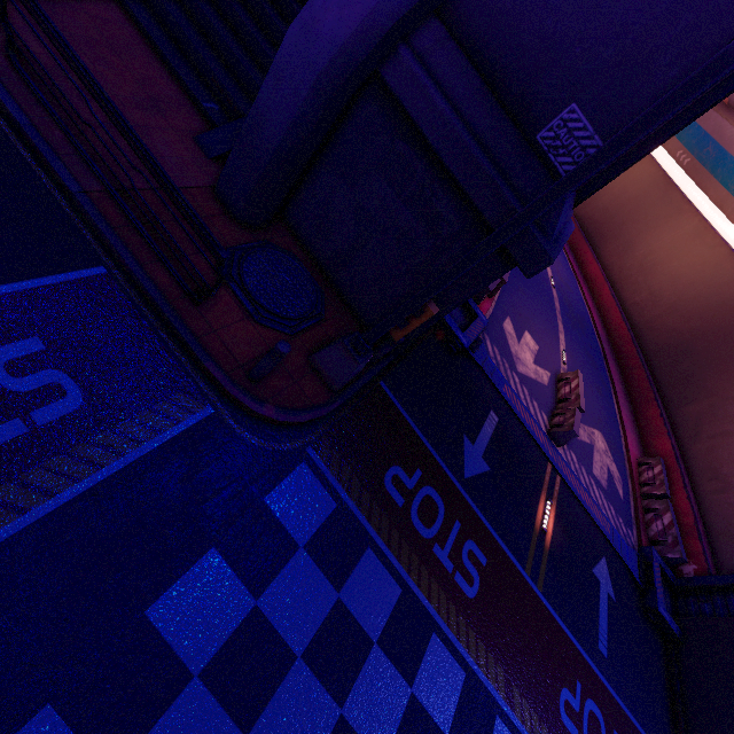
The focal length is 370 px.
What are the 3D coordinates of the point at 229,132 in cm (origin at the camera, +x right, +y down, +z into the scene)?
(-294, -503, 786)

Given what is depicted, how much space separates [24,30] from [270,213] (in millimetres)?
4752

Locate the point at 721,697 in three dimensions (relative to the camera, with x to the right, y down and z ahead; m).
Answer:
(9.19, 8.56, 9.50)

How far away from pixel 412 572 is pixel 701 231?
30552 mm

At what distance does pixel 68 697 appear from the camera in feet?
11.2

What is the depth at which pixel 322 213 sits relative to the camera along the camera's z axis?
25.4ft

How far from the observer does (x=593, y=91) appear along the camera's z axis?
5195mm

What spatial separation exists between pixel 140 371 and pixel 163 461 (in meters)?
1.32

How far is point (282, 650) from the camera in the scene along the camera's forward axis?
15.4 ft

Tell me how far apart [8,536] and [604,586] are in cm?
1316

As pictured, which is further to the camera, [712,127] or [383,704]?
[712,127]

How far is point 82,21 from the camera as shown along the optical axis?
23.3 feet

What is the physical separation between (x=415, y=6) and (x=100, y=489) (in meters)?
7.46

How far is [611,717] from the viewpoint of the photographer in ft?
26.6

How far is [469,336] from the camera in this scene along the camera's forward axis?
36.3 ft

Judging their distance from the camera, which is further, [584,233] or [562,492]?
[584,233]

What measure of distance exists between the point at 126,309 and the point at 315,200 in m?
4.28

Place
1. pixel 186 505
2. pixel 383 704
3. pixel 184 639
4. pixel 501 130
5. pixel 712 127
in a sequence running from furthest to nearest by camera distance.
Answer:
pixel 712 127, pixel 501 130, pixel 383 704, pixel 186 505, pixel 184 639

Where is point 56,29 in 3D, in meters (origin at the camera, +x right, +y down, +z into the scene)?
(-4.20, -4.57, 4.96)

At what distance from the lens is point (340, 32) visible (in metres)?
5.11

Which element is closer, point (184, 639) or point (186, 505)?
point (184, 639)

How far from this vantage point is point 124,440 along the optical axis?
4621 millimetres

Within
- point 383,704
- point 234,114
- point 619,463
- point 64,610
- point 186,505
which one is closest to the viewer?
point 64,610
